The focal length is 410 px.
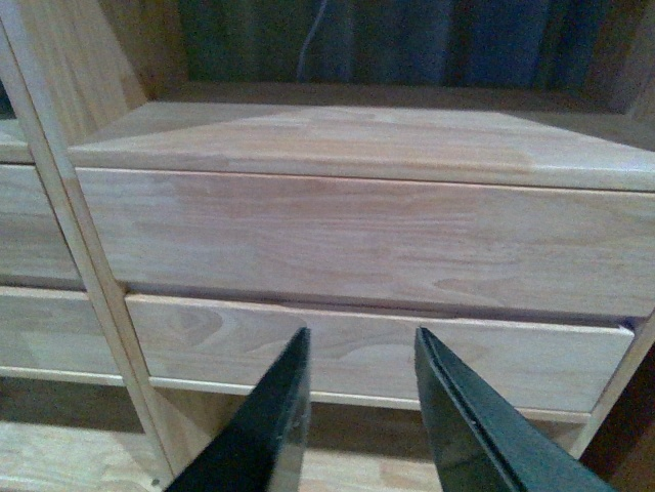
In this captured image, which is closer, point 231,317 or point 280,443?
point 280,443

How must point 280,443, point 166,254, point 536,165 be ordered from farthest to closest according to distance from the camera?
point 166,254 → point 536,165 → point 280,443

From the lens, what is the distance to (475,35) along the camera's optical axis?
63.9 cm

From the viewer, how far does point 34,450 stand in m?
0.81

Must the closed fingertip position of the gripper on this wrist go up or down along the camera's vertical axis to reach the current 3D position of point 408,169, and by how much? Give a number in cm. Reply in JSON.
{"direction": "up", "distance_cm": 8.9}

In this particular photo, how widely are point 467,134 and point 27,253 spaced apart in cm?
47.2

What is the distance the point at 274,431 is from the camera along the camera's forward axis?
0.07 m

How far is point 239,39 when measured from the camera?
66.6cm

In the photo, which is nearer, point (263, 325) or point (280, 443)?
point (280, 443)

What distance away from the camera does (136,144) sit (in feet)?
1.21

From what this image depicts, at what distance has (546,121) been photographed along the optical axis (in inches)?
16.83

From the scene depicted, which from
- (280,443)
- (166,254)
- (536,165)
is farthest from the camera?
(166,254)

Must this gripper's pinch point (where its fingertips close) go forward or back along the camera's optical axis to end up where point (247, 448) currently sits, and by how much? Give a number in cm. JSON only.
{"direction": "back", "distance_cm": 3.8}

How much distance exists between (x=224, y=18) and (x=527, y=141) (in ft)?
1.72

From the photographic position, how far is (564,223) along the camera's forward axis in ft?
1.14

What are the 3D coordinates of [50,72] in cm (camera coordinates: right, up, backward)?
(-23.1, 14.9, -33.8)

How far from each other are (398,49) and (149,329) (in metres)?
0.56

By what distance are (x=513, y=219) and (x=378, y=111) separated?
7.83 inches

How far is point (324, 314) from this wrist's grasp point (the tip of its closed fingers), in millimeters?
338

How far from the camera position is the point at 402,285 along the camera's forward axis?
40.2 centimetres

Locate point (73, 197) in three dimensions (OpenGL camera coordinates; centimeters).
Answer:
(-24.2, 5.0, -38.6)

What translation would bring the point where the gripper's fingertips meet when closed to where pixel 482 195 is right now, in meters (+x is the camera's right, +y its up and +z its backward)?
(0.122, 0.068, -0.240)

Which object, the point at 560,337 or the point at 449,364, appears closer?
the point at 449,364

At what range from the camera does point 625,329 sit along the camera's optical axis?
0.42 metres

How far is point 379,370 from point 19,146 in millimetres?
426

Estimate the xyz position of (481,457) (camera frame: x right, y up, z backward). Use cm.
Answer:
(2.5, -3.4, -6.5)

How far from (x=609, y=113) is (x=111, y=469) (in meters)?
1.00
